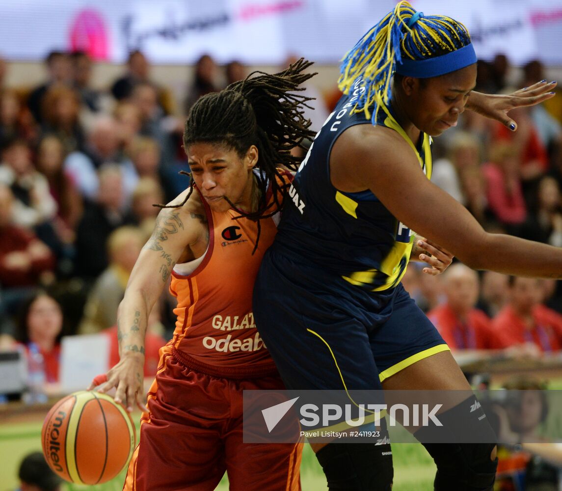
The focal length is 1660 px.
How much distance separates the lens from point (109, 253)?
1314 centimetres

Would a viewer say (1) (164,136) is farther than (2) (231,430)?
Yes

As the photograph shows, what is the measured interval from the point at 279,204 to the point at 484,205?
11.1m

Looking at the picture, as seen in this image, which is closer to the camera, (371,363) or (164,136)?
(371,363)

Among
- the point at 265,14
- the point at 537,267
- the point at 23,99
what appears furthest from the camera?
the point at 265,14

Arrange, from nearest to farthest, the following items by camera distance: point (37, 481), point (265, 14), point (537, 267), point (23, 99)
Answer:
point (537, 267) → point (37, 481) → point (23, 99) → point (265, 14)

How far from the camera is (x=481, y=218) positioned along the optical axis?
661 inches

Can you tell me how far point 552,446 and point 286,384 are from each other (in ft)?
11.9

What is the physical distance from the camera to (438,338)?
6062mm

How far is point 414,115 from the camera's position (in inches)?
217

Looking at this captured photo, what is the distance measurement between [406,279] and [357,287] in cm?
830

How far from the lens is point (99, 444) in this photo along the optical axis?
629 cm

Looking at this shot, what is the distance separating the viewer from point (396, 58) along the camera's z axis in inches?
213

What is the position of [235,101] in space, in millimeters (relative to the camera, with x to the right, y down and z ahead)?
(-162, -517, 5973)

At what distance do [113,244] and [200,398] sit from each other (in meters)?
6.61

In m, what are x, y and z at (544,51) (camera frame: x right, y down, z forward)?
(3.47, -2.55, 21.83)

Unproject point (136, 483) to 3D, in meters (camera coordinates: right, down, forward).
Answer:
(-0.54, 0.88, 6.16)

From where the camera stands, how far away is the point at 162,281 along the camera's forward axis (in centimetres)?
576

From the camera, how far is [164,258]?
19.0 feet

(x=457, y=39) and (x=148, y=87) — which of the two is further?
(x=148, y=87)

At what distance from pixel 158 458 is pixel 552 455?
3701mm

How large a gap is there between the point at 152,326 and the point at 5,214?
174cm

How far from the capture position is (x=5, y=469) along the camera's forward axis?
895 cm
